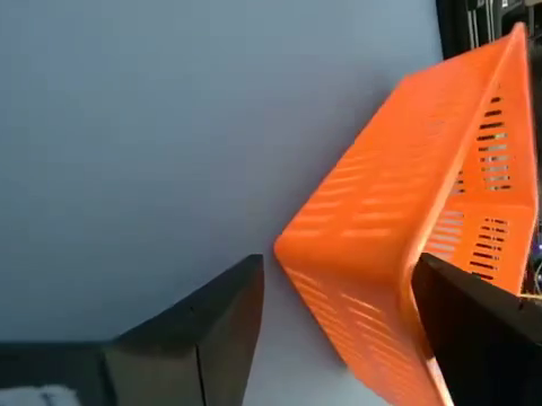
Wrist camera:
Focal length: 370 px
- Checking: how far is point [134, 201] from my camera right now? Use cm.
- Depth: 9.2 cm.
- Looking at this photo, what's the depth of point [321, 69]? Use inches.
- Maybe 5.6 in.
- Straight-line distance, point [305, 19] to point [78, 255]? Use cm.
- About 10.9 cm apart.
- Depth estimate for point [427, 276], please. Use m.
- Around 0.091 m.
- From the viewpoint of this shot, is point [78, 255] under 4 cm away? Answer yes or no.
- No.
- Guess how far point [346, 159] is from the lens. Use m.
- The camera is 0.153 m from point [346, 159].
